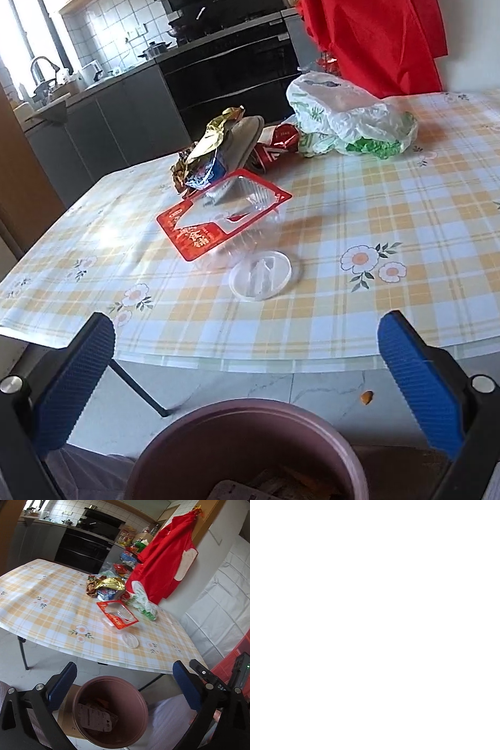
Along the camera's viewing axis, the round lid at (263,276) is 34 centimetres out.
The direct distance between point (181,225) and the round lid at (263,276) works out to 13 centimetres.
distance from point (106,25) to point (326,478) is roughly 328 centimetres
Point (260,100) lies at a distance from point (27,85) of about 180 centimetres.
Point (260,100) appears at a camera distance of 203 centimetres.
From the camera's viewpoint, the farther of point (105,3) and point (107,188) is point (105,3).
